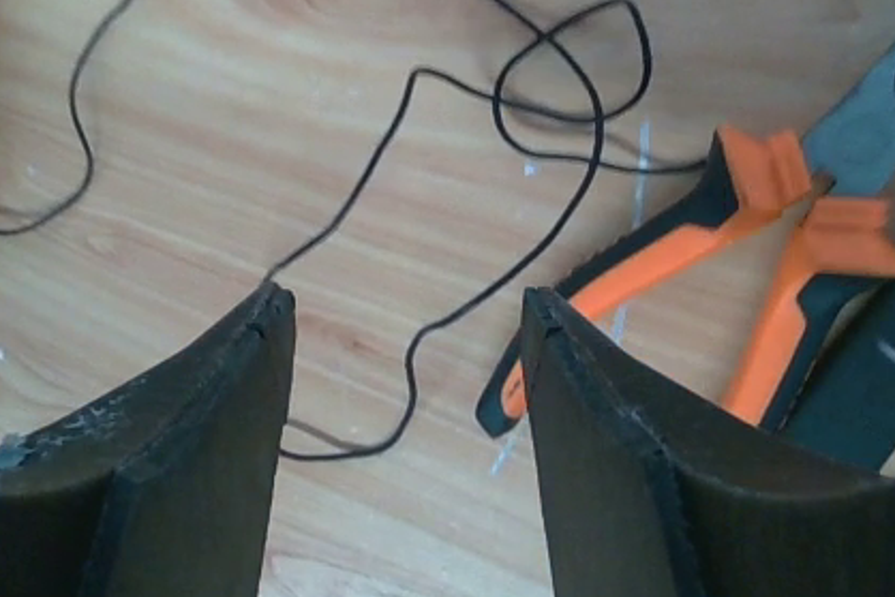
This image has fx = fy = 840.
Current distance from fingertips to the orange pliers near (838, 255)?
9.3 centimetres
